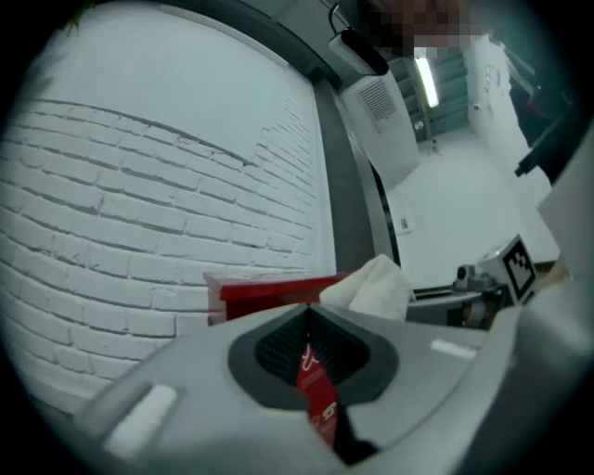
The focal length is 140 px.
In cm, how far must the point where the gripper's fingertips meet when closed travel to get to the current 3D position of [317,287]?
14.1

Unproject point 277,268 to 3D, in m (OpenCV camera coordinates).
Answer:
(-0.082, 0.114, 0.475)

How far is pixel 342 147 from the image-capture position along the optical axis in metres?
0.757

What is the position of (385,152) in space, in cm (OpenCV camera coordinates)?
(162.4, -161.8, 222.2)

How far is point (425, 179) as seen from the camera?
2294 mm

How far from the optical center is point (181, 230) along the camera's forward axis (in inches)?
11.32

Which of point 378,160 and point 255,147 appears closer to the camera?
point 255,147

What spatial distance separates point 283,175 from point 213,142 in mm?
310

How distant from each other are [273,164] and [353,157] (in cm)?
44.8

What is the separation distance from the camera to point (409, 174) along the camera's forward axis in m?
2.545

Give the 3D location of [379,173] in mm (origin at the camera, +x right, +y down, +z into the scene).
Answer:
(1790, -1438, 2827)

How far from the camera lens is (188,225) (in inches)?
11.91

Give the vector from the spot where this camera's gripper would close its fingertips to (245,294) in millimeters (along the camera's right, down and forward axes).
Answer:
(-74, 16, 41)

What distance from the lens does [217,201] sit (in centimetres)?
36.9

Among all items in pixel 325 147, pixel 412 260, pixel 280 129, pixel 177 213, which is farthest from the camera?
pixel 412 260

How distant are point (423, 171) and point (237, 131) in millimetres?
3644

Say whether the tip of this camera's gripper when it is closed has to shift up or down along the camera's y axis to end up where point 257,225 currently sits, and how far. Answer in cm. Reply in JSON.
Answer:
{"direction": "up", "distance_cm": 8.7}

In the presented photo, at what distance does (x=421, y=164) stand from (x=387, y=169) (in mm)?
860

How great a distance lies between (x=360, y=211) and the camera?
2.034 ft

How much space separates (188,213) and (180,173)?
12.6 cm

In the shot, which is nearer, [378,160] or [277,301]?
[277,301]

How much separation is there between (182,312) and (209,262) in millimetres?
142

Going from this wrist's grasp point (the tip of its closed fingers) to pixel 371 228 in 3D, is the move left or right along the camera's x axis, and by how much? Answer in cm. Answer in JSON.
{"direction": "right", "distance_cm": 29.8}

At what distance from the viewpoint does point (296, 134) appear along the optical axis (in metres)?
0.742

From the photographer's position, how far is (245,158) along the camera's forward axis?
463mm

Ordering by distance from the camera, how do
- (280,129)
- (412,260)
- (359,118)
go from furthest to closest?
1. (412,260)
2. (359,118)
3. (280,129)

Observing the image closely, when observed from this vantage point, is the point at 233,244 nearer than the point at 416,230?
Yes
